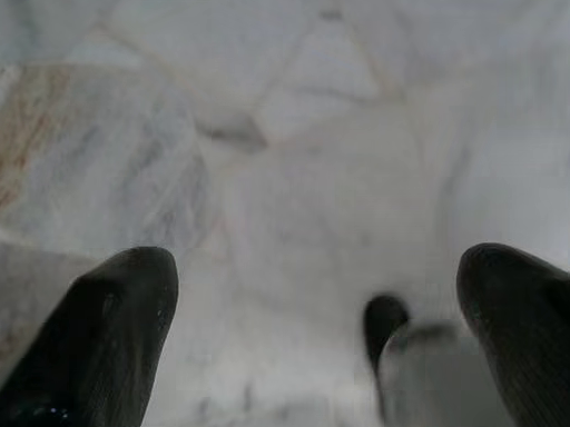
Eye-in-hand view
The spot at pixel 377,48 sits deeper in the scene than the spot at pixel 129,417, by 25 inches.
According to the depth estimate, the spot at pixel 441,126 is 27 inches from the camera.
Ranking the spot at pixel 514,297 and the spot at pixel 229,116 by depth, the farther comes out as the spot at pixel 229,116.
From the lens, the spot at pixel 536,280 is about 3 inches away.
